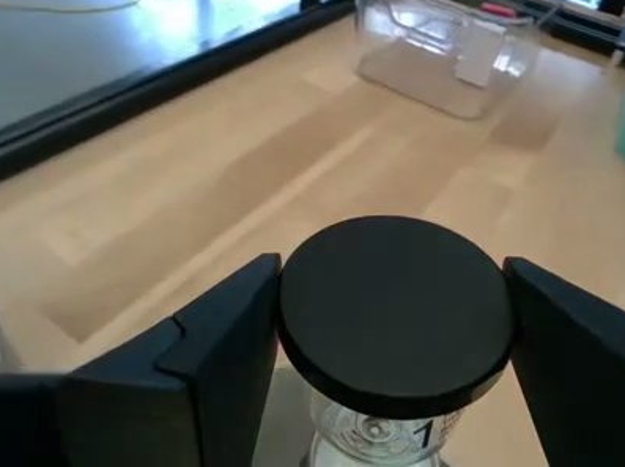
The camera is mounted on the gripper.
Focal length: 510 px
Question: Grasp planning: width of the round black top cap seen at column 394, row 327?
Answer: 0.042 meters

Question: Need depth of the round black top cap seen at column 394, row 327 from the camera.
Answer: 0.090 meters

